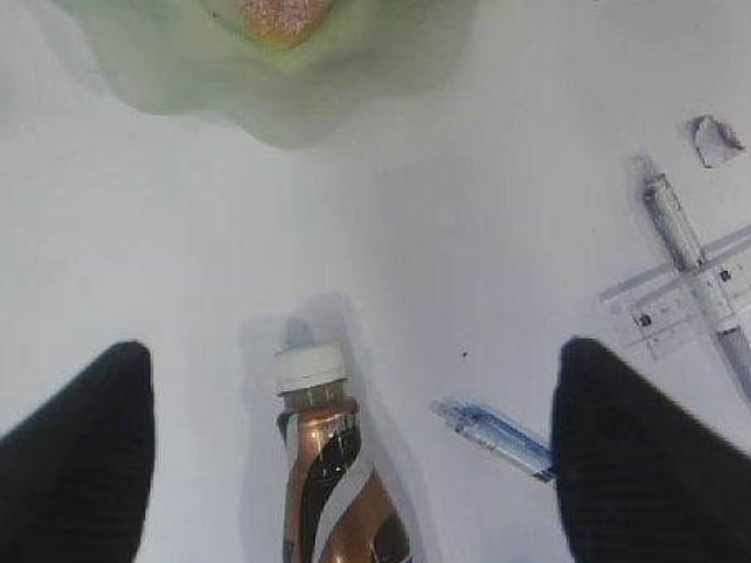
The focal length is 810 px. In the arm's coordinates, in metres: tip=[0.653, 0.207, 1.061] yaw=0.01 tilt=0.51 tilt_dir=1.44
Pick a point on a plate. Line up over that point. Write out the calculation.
Plate: pixel (109, 32)
Going straight down, the gripper lands at: (299, 325)
Gap right in the picture ≈ -0.089 m
Gap up in the picture ≈ 0.131 m
Picture right, in the arm's axes = (cos(yaw), sin(yaw)) = (cos(0.01), sin(0.01)) = (1.000, 0.010)
Picture up, in the arm's axes = (-sin(yaw), cos(yaw)) = (-0.010, 1.000)
Move = gap right × picture right + gap up × picture up = -0.089 × (1.000, 0.010) + 0.131 × (-0.010, 1.000) = (-0.090, 0.130) m
New position = tip + move = (0.653, 0.207) + (-0.090, 0.130) = (0.563, 0.337) m
Distance to move = √((-0.090)² + 0.130²) = 0.158 m
Lined up before the move (within 0.02 m)? 0.158 ≥ 0.02, so no
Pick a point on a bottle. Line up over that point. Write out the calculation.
Bottle: pixel (339, 510)
Going straight down, the gripper lands at: (299, 325)
Gap right in the picture ≈ 0.016 m
Gap up in the picture ≈ -0.075 m
Picture right, in the arm's axes = (cos(yaw), sin(yaw)) = (cos(0.01), sin(0.01)) = (1.000, 0.010)
Picture up, in the arm's axes = (-sin(yaw), cos(yaw)) = (-0.010, 1.000)
Move = gap right × picture right + gap up × picture up = 0.016 × (1.000, 0.010) + (-0.075) × (-0.010, 1.000) = (0.017, -0.075) m
New position = tip + move = (0.653, 0.207) + (0.017, -0.075) = (0.670, 0.132) m
Distance to move = √(0.017² + (-0.075)²) = 0.077 m
Lined up before the move (within 0.02 m)? 0.077 ≥ 0.02, so no
